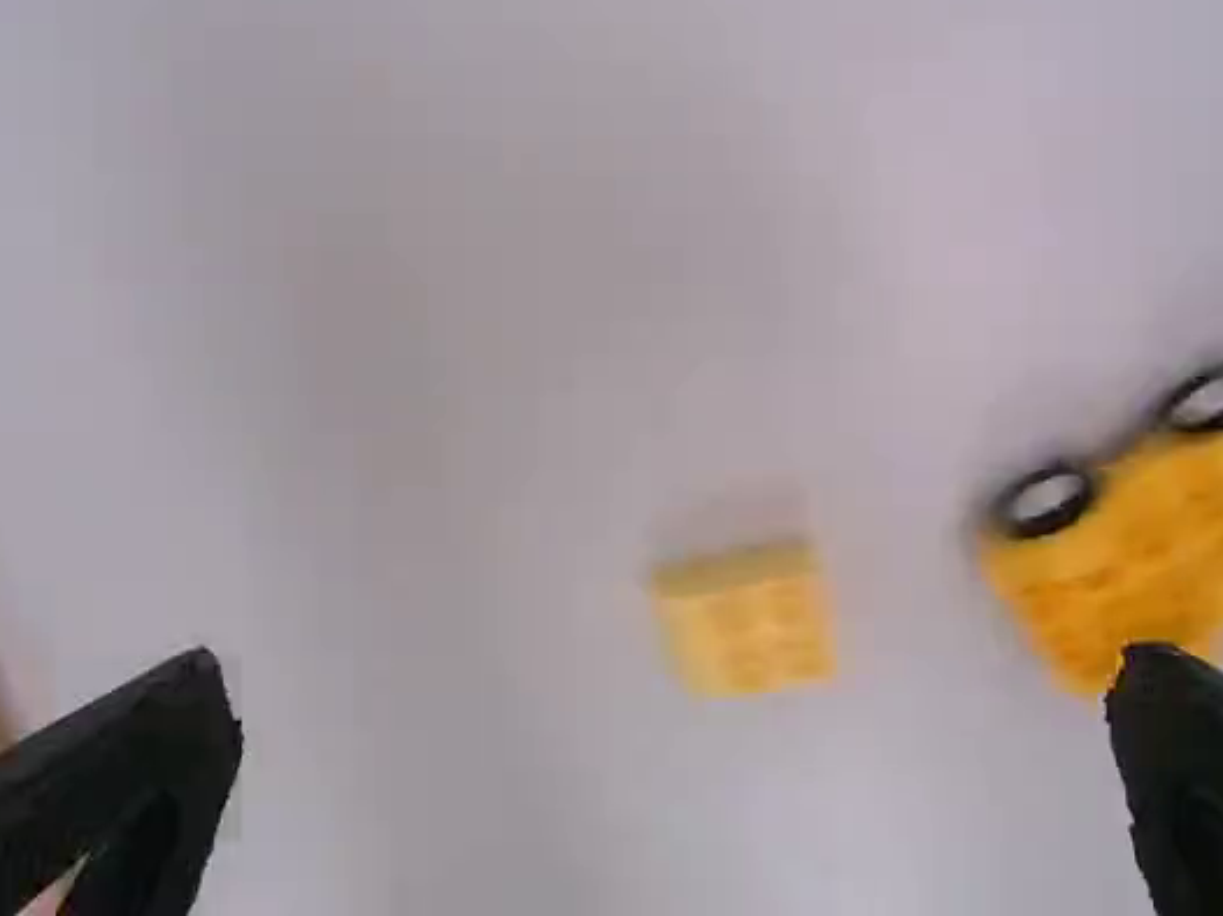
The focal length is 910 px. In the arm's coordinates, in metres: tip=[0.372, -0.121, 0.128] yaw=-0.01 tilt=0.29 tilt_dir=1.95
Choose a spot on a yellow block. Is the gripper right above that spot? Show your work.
Yellow block: at (740, 612)
Where the gripper would land: (739, 390)
Gap right in the image ≈ 0.002 m
Gap up in the image ≈ -0.059 m
Image right, in the arm's axes = (cos(yaw), sin(yaw)) = (cos(-0.01), sin(-0.01)) = (1.000, -0.010)
Image up, in the arm's axes = (-sin(yaw), cos(yaw)) = (0.010, 1.000)
Move = gap right × image right + gap up × image up = 0.002 × (1.000, -0.010) + (-0.059) × (0.010, 1.000) = (0.001, -0.059) m
Target = tip + move = (0.372, -0.121) + (0.001, -0.059) = (0.373, -0.180) m
Distance to move = √(0.001² + (-0.059)²) = 0.059 m
Lined up (within 0.02 m)? 0.059 ≥ 0.02, so no
